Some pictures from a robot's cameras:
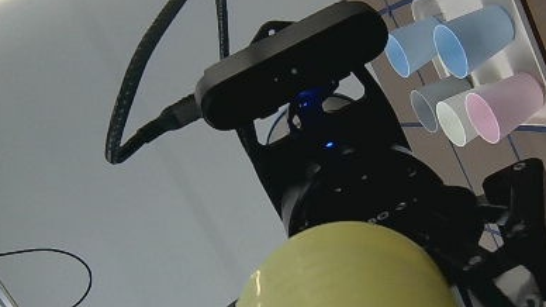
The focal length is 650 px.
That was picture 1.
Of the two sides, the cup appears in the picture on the right.
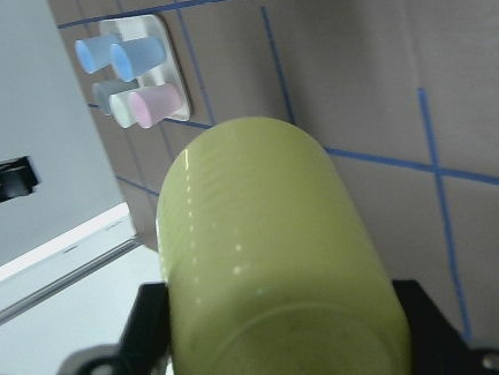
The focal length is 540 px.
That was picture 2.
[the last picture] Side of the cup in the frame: left.
